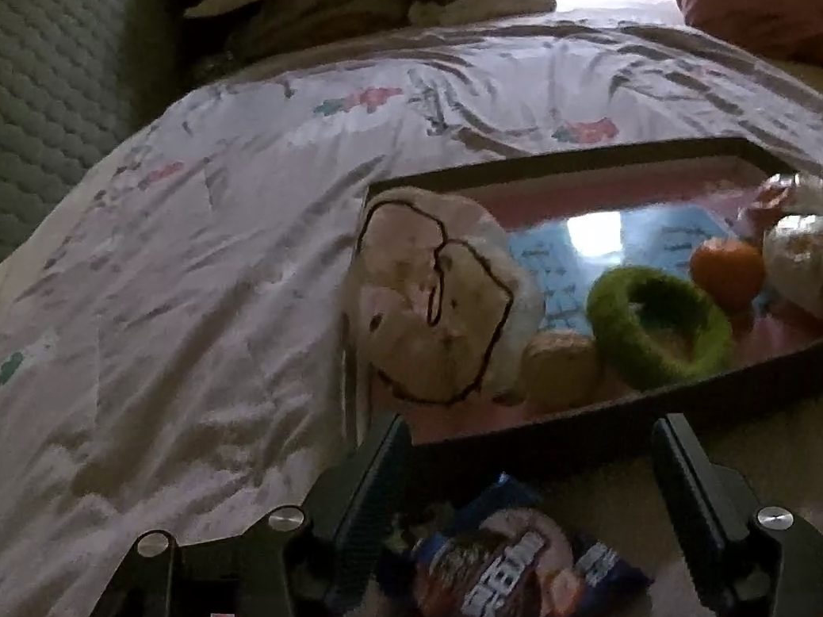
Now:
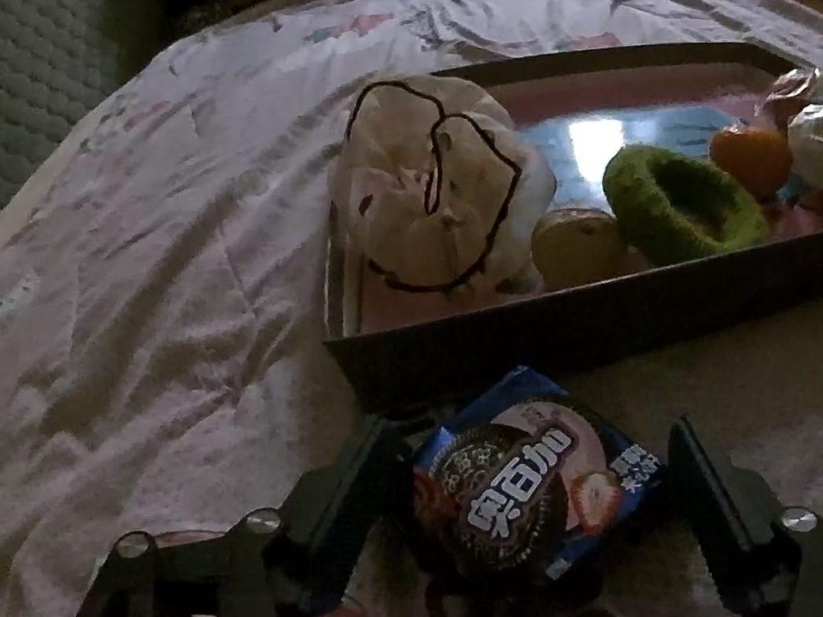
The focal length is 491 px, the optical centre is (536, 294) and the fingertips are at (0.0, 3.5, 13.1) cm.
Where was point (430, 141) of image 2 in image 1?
[433, 259]
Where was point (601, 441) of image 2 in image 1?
[569, 542]
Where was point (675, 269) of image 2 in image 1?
[642, 398]
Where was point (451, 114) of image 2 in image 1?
[452, 239]
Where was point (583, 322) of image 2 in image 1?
[561, 441]
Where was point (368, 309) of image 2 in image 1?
[378, 415]
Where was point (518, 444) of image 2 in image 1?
[501, 545]
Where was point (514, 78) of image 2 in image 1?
[513, 176]
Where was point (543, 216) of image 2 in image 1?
[533, 336]
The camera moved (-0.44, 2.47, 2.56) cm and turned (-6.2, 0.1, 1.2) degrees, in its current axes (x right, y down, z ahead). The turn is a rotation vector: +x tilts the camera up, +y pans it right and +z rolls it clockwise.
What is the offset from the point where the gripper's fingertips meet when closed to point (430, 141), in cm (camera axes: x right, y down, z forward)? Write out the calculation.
Same point in image 1: (433, 259)
Lens distortion: too large to triangulate
Depth ≈ 18.2 cm
Right of the camera ≈ -4.1 cm
Down from the camera ≈ -6.0 cm
Offset = (right, down, depth) − fingertips = (-4.1, -6.0, 18.2) − (0.0, 3.5, 13.1) = (-4.1, -9.5, 5.1) cm
Would the fingertips close on that exact spot? no
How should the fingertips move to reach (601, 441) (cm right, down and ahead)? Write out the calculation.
Same point in image 1: (569, 542)
Lens distortion: too large to triangulate
Depth ≈ 11.6 cm
Right of the camera = (x − centre x) × depth / focal length = (601 − 536) × 11.6 / 491 = 1.5 cm
Down from the camera = (y − centre y) × depth / focal length = (441 − 294) × 11.6 / 491 = 3.5 cm
Offset = (right, down, depth) − fingertips = (1.5, 3.5, 11.6) − (0.0, 3.5, 13.1) = (1.5, 0.0, -1.5) cm
Would the fingertips close on that exact spot? yes
